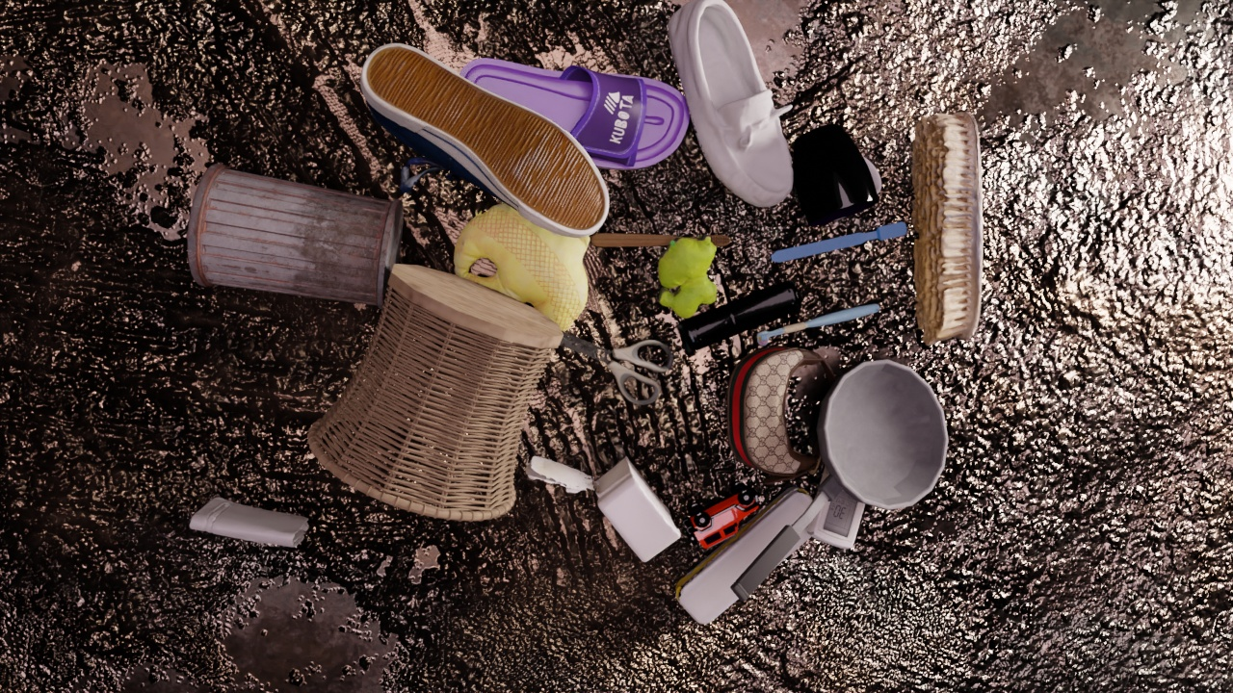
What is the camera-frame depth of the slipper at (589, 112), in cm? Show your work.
Opposite edges: (464, 76), (689, 115)
True span across the view ≈ 25.5 cm
Span in the image = √((689 − 464)² + (115 − 76)²) = 228 px
Focal length ≈ 880 px
Distance = focal length × true span ÷ span in the image = 880 × 25.5 ÷ 228 = 98.4 cm
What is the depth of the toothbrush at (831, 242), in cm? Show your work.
Opposite edges: (770, 258), (907, 227)
True span across the view ≈ 16.9 cm
Span in the image = √((907 − 770)² + (258 − 227)²) = 140 px
Distance = focal length × true span ÷ span in the image = 880 × 16.9 ÷ 140 = 106.2 cm
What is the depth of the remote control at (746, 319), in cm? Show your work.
Opposite edges: (681, 339), (797, 292)
True span across the view ≈ 15.0 cm
Span in the image = √((797 − 681)² + (339 − 292)²) = 125 px
Distance = focal length × true span ÷ span in the image = 880 × 15.0 ÷ 125 = 105.6 cm
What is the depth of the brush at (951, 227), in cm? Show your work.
Opposite edges: (945, 114), (949, 339)
True span across the view ≈ 26.5 cm
Span in the image = √((949 − 945)² + (339 − 114)²) = 225 px
Distance = focal length × true span ÷ span in the image = 880 × 26.5 ÷ 225 = 103.6 cm
